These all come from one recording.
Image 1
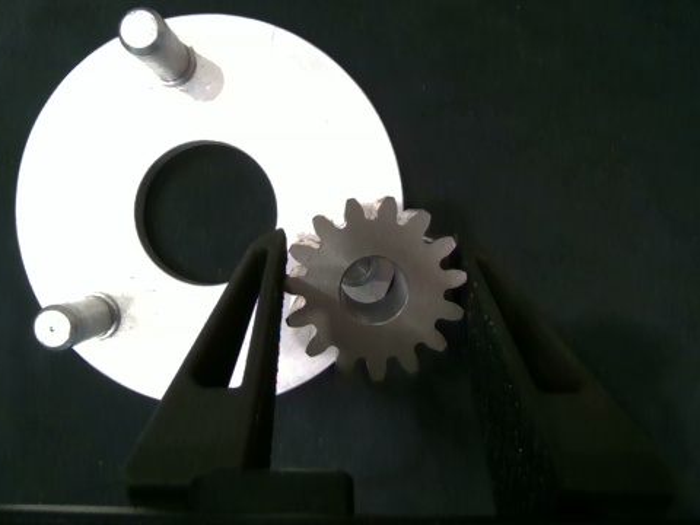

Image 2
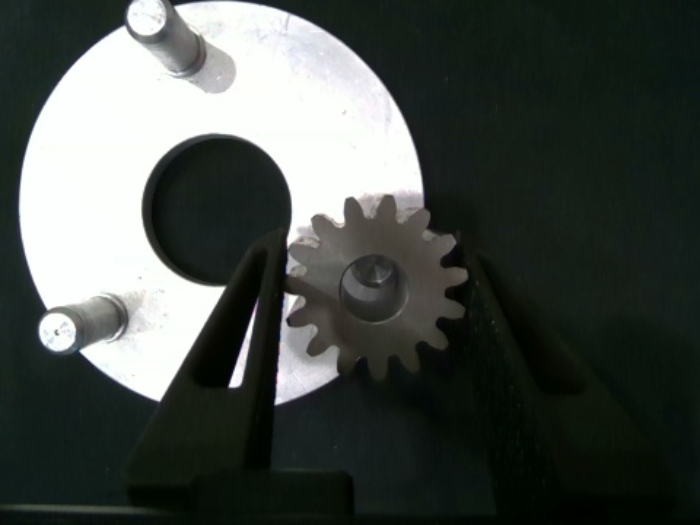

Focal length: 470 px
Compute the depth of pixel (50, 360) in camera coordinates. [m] 0.164 m.
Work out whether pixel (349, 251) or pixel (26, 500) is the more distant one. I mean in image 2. Pixel (26, 500).
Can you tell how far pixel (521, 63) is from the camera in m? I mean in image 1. 0.169 m.
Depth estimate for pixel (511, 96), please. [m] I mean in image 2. 0.160 m.
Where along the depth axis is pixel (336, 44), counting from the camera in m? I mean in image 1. 0.166 m.
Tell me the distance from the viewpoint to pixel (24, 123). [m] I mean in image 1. 0.166 m.
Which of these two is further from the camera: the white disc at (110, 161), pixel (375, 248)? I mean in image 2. The white disc at (110, 161).
